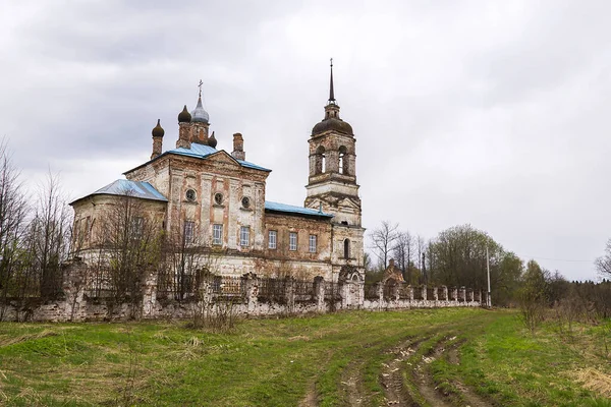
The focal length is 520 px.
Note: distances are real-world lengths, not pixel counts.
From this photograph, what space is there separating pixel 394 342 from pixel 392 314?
37.1ft

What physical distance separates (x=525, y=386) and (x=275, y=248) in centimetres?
2670

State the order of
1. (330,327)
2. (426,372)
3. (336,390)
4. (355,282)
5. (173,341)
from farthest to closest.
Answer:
(355,282)
(330,327)
(173,341)
(426,372)
(336,390)

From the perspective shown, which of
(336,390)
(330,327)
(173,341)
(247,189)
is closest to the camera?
(336,390)

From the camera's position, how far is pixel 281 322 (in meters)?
20.6

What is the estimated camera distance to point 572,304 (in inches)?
905

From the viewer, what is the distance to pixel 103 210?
28000 millimetres

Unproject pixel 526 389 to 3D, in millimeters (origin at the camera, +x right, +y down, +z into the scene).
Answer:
(3563, 2989, 8297)

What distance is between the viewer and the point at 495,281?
52250 millimetres

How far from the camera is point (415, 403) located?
768 centimetres

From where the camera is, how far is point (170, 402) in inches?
298

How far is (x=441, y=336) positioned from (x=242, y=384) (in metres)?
9.72

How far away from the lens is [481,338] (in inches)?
635

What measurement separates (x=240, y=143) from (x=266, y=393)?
31.8 meters

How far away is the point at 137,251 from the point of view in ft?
66.1

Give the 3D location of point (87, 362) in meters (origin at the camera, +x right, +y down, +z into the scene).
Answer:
(-4.26, 3.11, 10.06)

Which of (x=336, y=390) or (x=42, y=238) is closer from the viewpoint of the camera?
(x=336, y=390)

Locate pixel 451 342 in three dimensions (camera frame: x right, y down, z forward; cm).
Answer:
(437, 416, 1543)

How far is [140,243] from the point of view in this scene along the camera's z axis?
67.9ft

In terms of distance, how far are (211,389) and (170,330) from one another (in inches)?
299

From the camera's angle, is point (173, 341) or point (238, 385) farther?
point (173, 341)

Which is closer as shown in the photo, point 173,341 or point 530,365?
point 530,365

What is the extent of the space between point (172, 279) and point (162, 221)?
10165 millimetres
